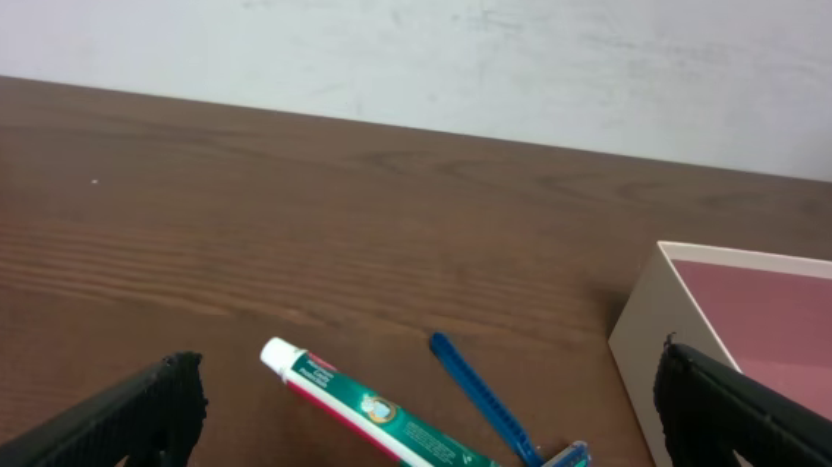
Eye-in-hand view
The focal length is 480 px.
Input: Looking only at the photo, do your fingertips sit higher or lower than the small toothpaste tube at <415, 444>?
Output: In the photo, the fingertips appear higher than the small toothpaste tube at <415, 444>.
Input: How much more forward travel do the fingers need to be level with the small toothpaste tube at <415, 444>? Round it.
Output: 0.09 meters from the fingertips.
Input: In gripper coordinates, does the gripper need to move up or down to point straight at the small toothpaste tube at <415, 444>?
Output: It's down in the gripper's frame.
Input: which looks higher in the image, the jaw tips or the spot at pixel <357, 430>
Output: The jaw tips are higher in the image.
